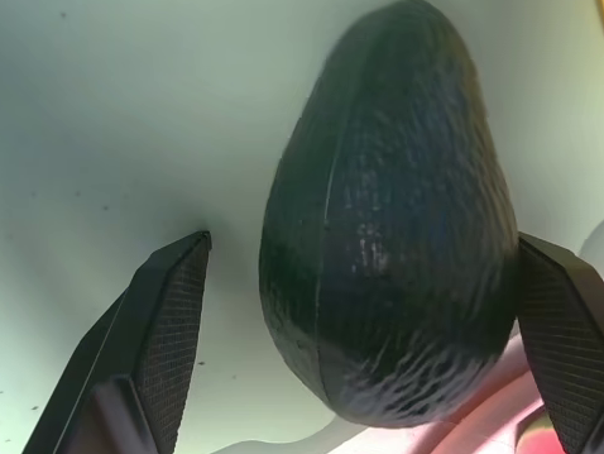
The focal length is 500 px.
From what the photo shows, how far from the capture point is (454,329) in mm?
98

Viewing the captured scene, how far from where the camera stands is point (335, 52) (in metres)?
0.121

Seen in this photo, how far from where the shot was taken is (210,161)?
0.126 m

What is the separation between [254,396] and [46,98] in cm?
10.2

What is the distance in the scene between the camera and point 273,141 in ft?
0.422

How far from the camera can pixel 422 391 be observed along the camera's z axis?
10.3cm

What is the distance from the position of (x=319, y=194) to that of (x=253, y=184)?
36 millimetres

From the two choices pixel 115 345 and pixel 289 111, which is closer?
pixel 115 345

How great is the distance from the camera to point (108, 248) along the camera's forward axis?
0.414 ft

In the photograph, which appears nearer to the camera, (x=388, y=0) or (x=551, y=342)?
(x=551, y=342)

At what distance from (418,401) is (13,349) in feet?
0.333

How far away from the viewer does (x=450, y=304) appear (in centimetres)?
9.7

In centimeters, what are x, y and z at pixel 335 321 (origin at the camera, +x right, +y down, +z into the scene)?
(0.7, 1.8, 9.7)

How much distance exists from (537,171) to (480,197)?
0.227 feet

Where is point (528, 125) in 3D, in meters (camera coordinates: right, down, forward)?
(0.070, -0.031, 0.150)

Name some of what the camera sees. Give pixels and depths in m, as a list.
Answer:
- dark green avocado [388,213]: 0.094 m

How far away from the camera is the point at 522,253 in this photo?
0.113 m

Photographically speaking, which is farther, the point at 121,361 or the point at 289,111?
the point at 289,111
